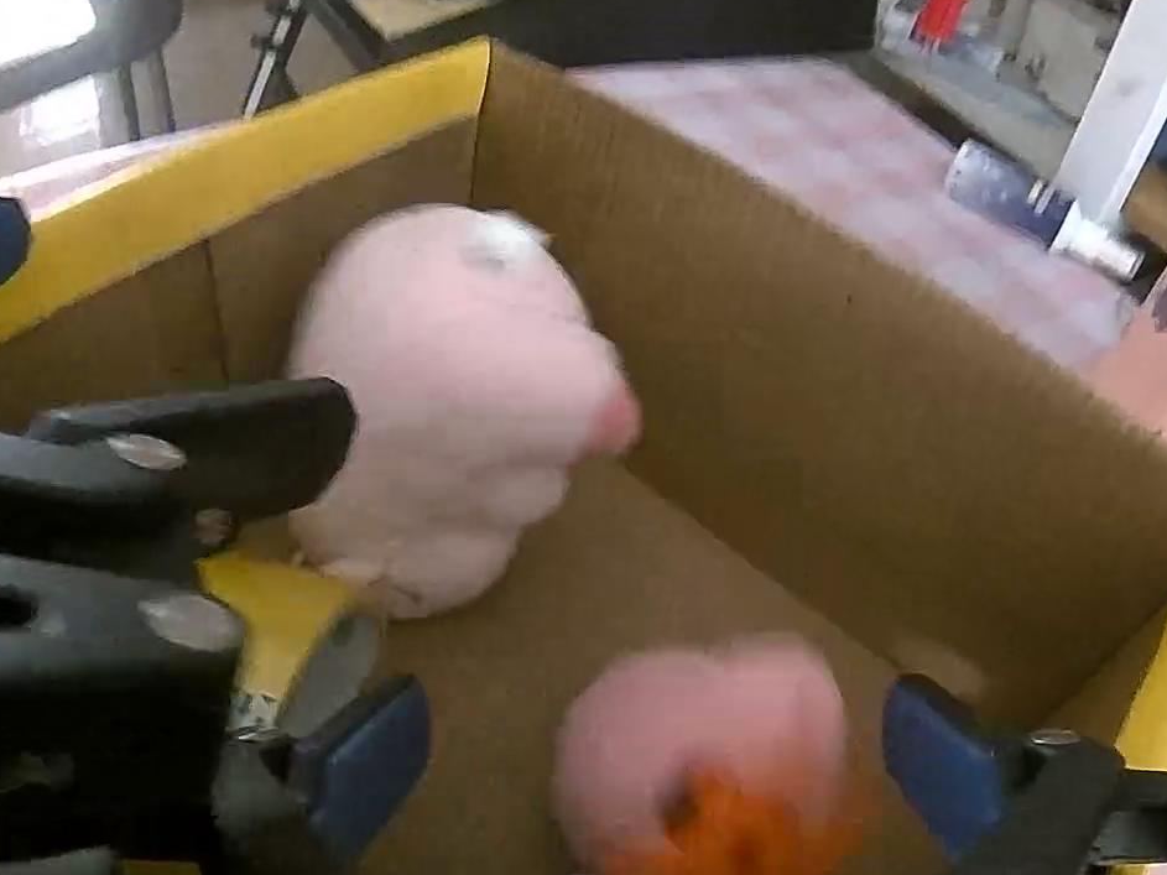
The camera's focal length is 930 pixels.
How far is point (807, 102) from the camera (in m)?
0.531
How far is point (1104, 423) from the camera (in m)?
0.187
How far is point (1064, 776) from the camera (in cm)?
8.3
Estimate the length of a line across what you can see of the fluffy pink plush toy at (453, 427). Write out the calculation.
Real size ≈ 7.9 cm
Edges: (314, 287), (543, 517)
Size in the image = √((543 − 314)² + (517 − 287)²) = 325 px
